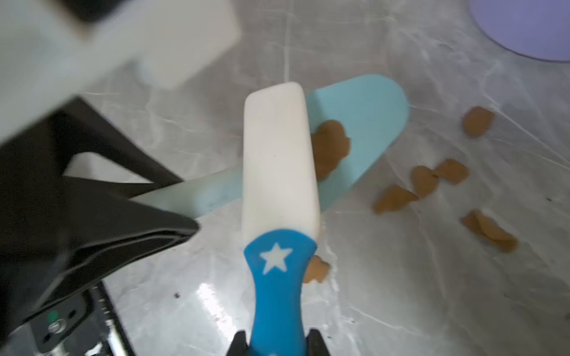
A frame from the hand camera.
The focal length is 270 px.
Question: Estimate the distance between the camera and point column 54, row 354. Reply in plain English.
Answer: Close to 27.3 centimeters.

Question: Tell me the distance from the viewpoint to point column 135, row 281. Reply in plain English.
Answer: I'd say 28.6 centimeters.

Question: Is point column 504, row 342 at less than 8 centimeters from the camera?
Answer: No.

